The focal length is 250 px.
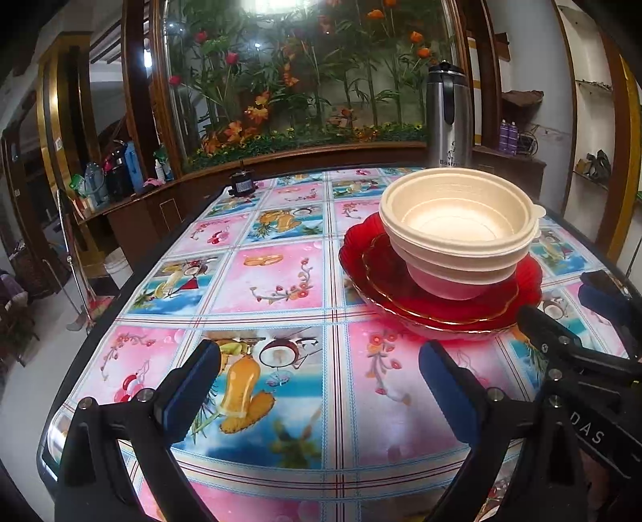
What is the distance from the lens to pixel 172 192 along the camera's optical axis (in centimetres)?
126.5

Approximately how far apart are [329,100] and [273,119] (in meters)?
0.33

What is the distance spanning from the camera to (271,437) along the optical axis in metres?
0.14

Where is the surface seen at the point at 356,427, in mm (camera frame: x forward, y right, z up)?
(138, 24, -104)

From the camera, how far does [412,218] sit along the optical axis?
9.40 inches

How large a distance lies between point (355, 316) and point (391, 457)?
0.13 meters

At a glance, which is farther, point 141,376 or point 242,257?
point 242,257

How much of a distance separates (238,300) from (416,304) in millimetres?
183

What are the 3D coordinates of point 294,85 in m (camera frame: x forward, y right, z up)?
(1.056, -0.138, 1.002)

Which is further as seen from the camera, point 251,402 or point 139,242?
point 139,242

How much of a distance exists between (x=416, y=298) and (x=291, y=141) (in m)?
1.31

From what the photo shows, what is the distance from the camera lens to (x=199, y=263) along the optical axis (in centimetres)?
33.9

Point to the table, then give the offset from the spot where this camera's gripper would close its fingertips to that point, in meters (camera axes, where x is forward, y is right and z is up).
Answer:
(256,248), offset (0.220, -0.092, 0.066)

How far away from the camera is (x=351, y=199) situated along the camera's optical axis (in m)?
0.46

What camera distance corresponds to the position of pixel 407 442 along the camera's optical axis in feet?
0.40

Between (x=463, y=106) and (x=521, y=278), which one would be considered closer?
(x=521, y=278)

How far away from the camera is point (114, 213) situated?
1169mm

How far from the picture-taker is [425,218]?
242 mm
